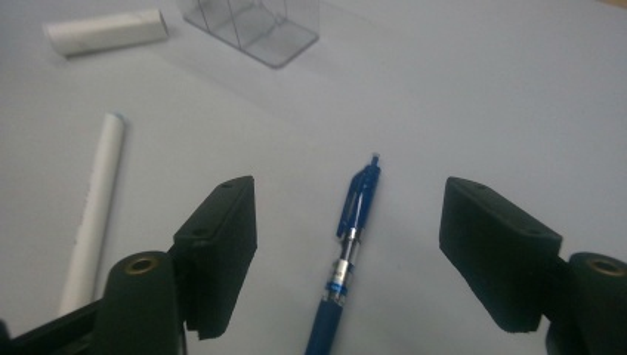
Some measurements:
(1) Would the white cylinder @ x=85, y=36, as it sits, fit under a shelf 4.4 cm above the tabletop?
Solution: yes
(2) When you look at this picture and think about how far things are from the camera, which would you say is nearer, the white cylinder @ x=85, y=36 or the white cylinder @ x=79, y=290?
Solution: The white cylinder @ x=79, y=290.
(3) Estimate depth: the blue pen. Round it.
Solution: Around 19 cm.
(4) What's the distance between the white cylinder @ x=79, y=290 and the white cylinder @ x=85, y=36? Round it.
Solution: I'd say 22 cm.
